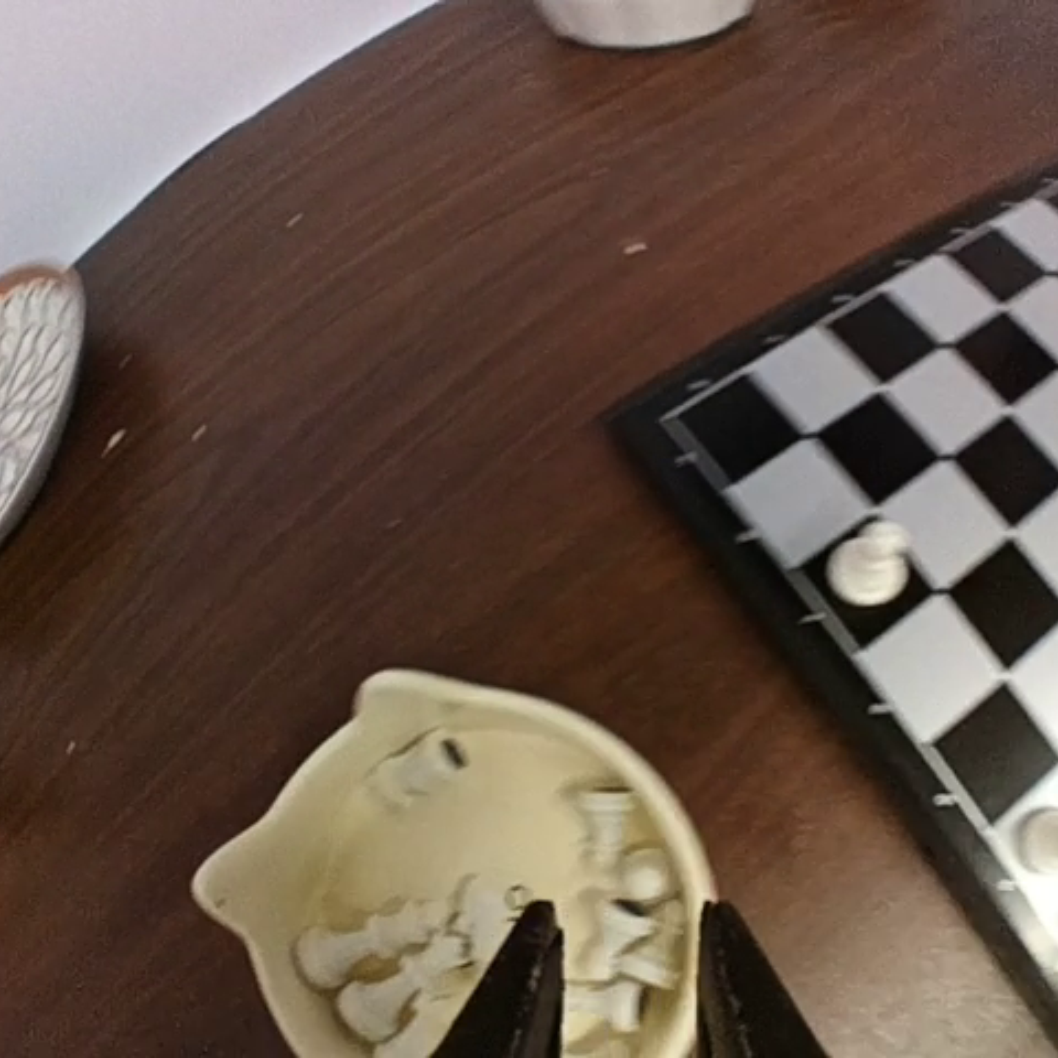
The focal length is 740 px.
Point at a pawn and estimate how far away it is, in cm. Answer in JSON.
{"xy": [865, 571], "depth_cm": 19.7}
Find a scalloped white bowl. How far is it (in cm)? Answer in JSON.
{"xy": [331, 854], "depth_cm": 20.2}
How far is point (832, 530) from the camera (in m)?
0.214
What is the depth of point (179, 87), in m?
0.345
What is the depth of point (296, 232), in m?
0.320
